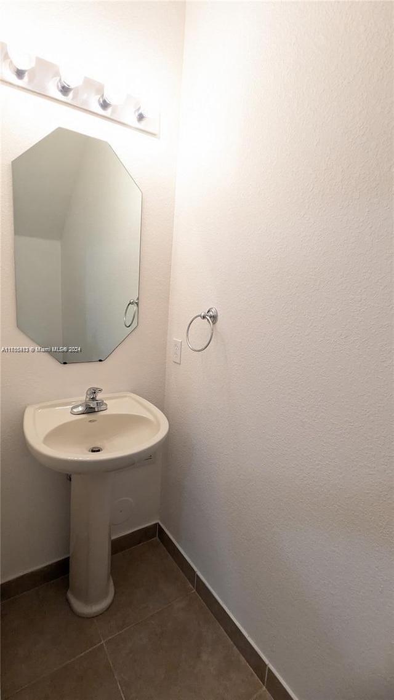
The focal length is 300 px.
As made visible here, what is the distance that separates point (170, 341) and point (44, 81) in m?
1.05

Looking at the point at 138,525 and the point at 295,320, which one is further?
the point at 138,525

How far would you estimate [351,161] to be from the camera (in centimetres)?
72

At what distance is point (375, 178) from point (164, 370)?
1132 millimetres

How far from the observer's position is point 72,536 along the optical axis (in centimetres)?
124

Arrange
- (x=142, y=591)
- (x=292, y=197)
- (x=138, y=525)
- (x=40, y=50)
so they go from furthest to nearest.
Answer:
(x=138, y=525)
(x=142, y=591)
(x=40, y=50)
(x=292, y=197)

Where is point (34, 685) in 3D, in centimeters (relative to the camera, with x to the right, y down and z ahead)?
(-54, 111, 100)

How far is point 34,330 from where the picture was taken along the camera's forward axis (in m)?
1.16

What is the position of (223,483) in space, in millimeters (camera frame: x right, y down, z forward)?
(105, 524, 1188)

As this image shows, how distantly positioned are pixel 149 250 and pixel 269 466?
1018mm

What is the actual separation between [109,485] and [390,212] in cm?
125

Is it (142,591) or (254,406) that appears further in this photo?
(142,591)

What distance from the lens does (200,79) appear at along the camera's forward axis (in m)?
1.20

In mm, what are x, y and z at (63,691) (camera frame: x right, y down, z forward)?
(-439, 1119, 996)

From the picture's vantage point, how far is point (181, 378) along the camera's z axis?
141 centimetres

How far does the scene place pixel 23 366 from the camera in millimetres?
1157

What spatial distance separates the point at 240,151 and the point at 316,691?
1670 millimetres

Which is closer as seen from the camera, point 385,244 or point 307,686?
point 385,244

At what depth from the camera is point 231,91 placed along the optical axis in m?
1.05

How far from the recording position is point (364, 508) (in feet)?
2.41

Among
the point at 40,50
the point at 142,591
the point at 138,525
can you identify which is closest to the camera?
the point at 40,50

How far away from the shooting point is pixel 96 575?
4.04 feet

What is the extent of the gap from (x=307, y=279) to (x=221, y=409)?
587 mm
